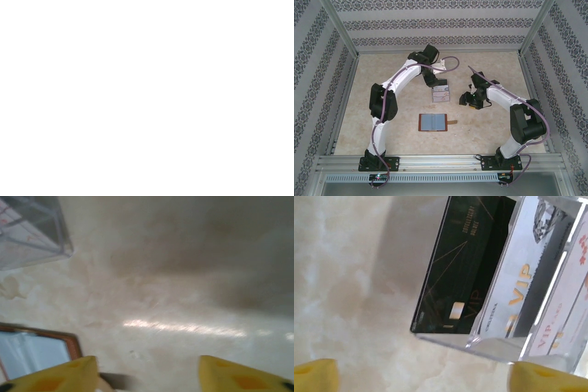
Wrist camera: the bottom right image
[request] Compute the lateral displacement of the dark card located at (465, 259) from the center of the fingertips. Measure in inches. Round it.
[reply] 1 in right
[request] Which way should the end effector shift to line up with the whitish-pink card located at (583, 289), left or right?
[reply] right
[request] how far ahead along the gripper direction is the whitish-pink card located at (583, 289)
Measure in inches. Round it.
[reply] 3 in
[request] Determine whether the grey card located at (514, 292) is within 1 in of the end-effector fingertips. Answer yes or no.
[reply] no
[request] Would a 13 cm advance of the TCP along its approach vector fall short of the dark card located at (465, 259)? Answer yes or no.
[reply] no
